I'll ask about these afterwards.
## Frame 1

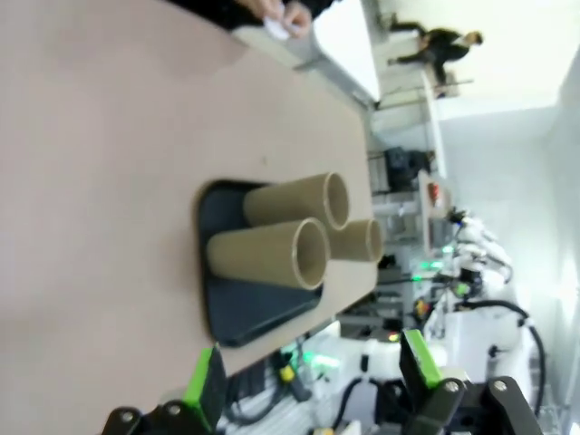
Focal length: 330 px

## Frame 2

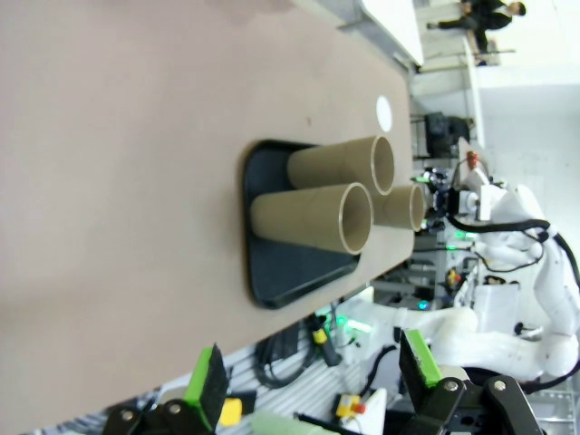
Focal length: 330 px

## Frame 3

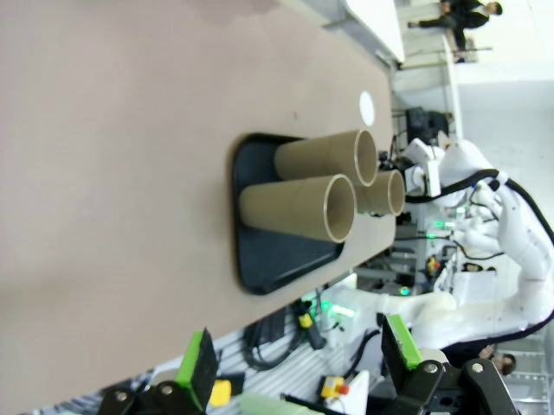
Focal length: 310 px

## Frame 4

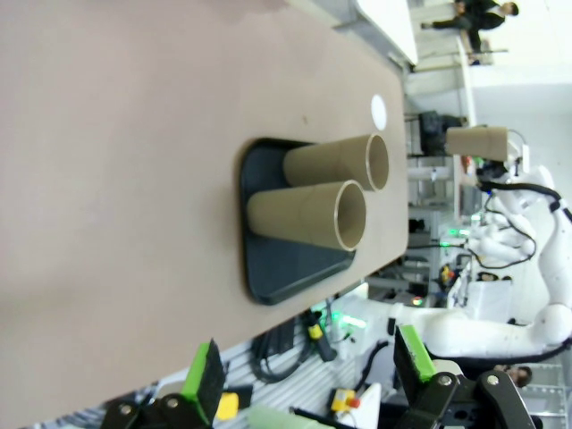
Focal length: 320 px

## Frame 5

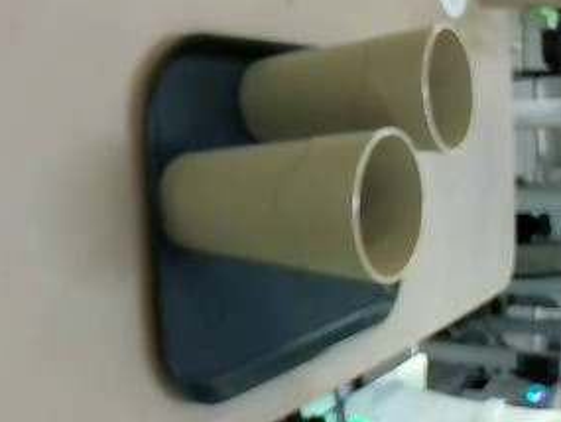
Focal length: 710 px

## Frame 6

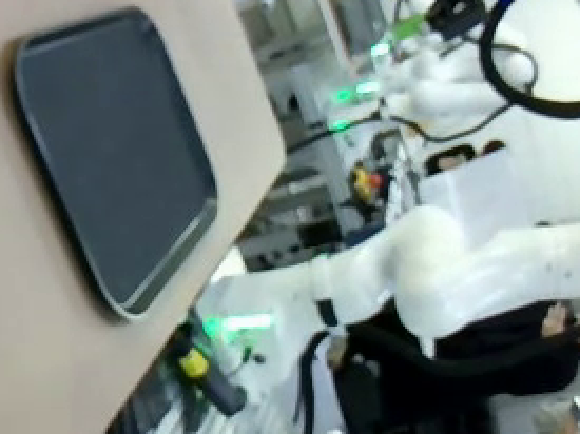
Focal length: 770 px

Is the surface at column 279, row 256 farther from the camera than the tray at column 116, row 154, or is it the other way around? surface at column 279, row 256
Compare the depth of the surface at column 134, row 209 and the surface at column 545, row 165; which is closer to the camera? surface at column 134, row 209
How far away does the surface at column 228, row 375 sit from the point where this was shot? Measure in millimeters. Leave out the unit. 1092
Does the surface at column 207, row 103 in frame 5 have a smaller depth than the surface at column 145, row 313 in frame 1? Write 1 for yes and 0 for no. 0
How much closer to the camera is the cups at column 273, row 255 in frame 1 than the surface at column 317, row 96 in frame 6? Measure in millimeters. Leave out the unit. 2584
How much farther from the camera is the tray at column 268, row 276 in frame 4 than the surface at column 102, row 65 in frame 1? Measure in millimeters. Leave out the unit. 185
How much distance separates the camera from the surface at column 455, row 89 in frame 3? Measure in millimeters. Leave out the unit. 2802
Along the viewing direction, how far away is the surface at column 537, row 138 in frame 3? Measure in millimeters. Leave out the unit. 3260
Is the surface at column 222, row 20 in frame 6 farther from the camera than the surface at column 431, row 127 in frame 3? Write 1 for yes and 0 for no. 0
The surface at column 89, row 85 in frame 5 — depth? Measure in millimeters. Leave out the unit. 423
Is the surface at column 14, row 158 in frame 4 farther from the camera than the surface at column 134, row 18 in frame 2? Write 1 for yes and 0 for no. 0
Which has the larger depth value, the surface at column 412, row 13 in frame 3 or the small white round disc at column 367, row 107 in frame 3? surface at column 412, row 13 in frame 3
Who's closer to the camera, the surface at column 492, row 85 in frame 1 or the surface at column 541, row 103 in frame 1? surface at column 541, row 103 in frame 1
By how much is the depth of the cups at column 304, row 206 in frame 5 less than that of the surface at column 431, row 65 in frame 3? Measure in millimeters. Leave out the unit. 2901
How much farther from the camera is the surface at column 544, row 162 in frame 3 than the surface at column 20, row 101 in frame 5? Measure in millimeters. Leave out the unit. 2869
